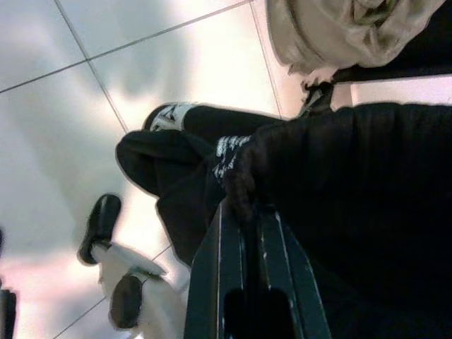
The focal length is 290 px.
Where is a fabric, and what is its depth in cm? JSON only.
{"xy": [314, 33], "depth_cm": 82.4}
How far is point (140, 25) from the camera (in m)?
0.685
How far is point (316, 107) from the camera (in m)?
1.065
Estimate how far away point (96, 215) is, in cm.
66.6
